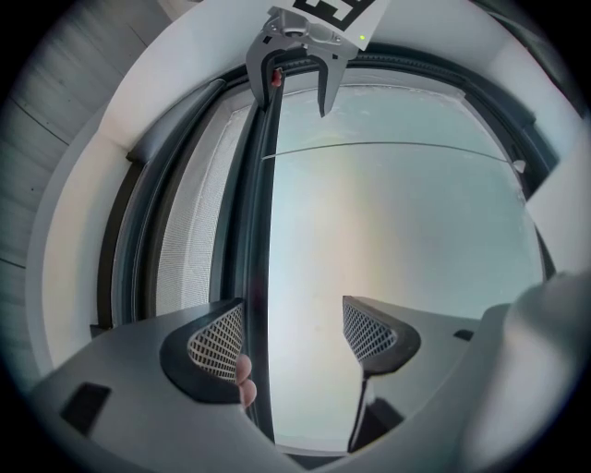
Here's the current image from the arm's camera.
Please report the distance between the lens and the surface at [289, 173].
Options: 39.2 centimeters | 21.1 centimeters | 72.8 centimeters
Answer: 21.1 centimeters
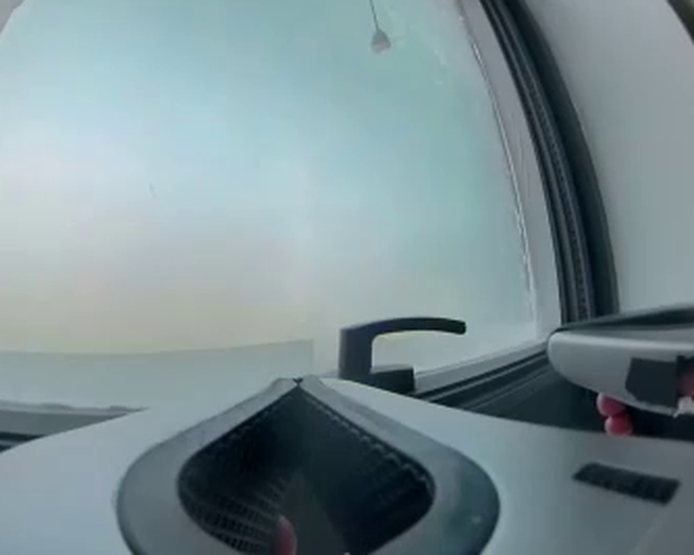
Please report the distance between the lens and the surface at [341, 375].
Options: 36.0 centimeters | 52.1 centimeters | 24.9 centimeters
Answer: 24.9 centimeters
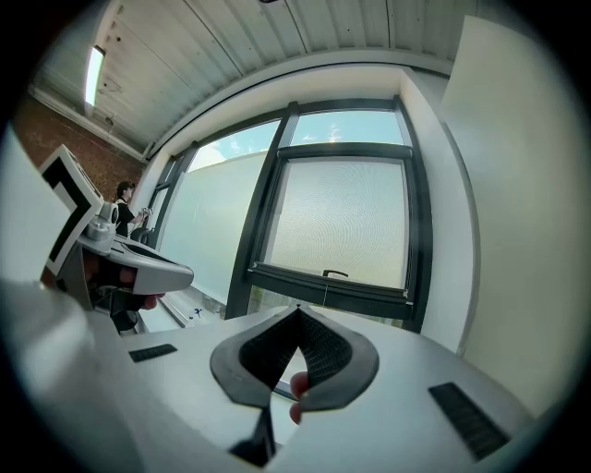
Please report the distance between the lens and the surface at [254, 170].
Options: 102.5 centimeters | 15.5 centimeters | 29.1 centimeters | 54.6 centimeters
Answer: 102.5 centimeters
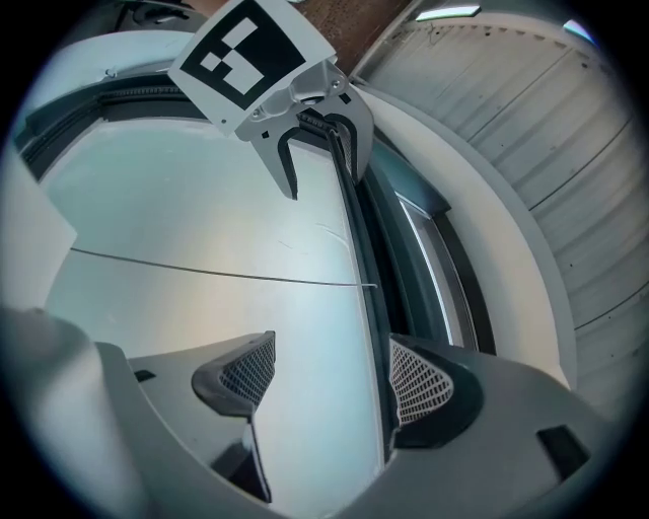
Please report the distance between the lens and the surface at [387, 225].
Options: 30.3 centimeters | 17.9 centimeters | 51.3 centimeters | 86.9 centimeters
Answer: 17.9 centimeters
